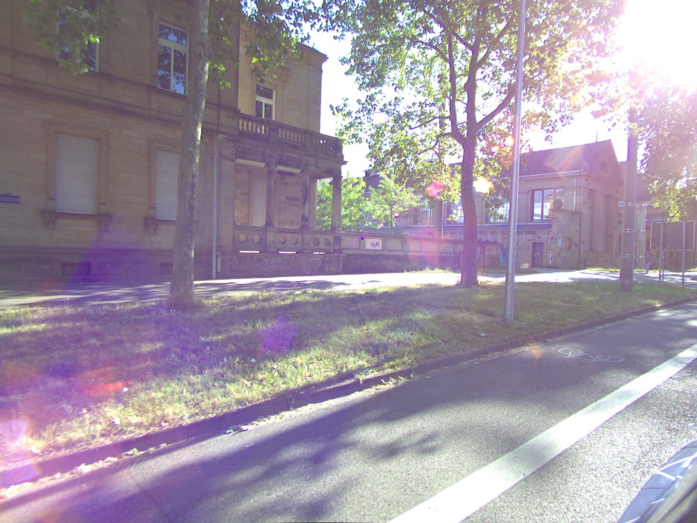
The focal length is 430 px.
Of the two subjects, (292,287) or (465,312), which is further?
(292,287)

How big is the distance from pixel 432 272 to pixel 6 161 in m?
16.2

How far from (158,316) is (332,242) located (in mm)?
11437

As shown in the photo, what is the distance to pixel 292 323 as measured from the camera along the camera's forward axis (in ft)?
23.1

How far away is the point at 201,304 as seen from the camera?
26.3 feet

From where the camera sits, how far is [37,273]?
10738mm

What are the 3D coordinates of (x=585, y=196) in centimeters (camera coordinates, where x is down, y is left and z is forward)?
(-517, -1963, 3716)

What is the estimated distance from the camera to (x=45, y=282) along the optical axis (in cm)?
1074

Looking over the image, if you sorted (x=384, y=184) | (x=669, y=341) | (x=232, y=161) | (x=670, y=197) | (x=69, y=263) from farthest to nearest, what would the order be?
(x=670, y=197) → (x=384, y=184) → (x=232, y=161) → (x=69, y=263) → (x=669, y=341)

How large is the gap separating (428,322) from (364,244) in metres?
11.8

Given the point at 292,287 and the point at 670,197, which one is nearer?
the point at 292,287

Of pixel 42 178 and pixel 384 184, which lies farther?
pixel 384 184

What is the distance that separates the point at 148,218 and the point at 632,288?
17.1 m

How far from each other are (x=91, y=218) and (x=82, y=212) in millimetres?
308

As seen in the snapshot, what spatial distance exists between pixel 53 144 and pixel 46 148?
21cm

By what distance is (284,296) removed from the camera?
9871 millimetres

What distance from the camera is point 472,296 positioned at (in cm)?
1191

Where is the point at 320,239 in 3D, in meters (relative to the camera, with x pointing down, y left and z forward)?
(-0.84, 1.16, 17.51)

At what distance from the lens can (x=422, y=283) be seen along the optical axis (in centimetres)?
1420

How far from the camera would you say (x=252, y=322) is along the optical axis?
7.08 meters

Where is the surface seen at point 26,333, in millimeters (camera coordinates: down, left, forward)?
(904, 4185, 5392)

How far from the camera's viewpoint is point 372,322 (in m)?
7.47

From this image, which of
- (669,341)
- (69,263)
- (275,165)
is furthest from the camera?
(275,165)
